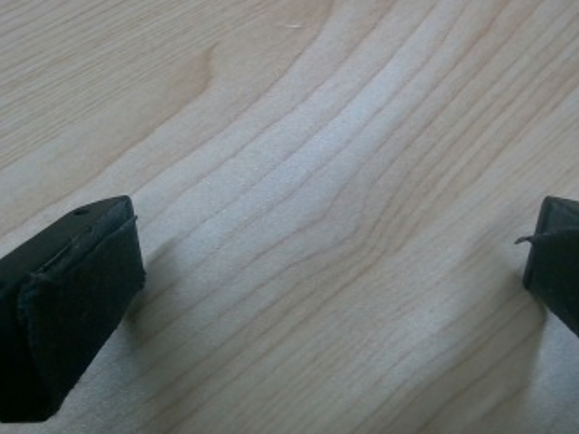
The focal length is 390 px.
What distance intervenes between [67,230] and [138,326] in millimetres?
33

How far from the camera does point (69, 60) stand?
12.6 cm

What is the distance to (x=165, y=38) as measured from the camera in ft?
0.42

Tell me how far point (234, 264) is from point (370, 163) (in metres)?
0.05

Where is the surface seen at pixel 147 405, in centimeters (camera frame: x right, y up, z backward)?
(-3.1, -4.1, -8.7)

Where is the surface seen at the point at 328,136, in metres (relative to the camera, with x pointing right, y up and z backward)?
(0.011, 0.023, -0.113)

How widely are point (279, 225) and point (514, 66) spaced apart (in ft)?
0.30

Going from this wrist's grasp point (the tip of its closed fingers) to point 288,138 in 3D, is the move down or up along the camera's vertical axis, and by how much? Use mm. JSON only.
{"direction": "up", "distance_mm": 25}

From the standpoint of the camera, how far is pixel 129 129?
0.12 meters

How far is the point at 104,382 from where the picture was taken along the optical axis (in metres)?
0.09

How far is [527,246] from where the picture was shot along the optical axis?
0.10 m

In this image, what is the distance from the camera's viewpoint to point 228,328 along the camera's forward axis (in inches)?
3.65

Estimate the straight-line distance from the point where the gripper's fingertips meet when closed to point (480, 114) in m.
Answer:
0.05

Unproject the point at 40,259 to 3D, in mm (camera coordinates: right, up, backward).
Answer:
(-38, -7, -62)

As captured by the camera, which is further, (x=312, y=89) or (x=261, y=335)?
(x=312, y=89)

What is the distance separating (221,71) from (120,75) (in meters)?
0.03

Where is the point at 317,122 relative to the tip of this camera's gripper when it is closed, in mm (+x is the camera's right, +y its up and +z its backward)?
(-6, 30, -4)

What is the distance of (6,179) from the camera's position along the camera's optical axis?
0.11m

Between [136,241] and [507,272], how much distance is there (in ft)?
0.29

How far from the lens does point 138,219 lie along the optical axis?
0.343 feet

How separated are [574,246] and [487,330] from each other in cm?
3.0

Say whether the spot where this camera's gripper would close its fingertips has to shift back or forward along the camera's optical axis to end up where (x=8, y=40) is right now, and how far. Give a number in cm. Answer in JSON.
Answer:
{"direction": "forward", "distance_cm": 1.9}

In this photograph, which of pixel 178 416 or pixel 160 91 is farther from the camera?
pixel 160 91

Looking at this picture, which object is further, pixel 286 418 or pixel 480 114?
pixel 480 114

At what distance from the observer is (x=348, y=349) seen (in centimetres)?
9.0
